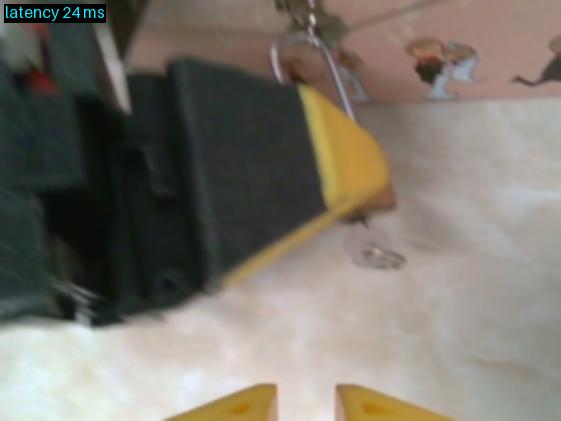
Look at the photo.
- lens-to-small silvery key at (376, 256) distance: 7.1 in
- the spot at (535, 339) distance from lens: 5.7 in
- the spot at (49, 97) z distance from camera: 3.5 in
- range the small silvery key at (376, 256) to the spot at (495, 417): 2.8 in
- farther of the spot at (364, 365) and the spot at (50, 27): the spot at (364, 365)
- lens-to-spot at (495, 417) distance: 5.6 in
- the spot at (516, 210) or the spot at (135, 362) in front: the spot at (516, 210)
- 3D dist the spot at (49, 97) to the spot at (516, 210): 6.1 in
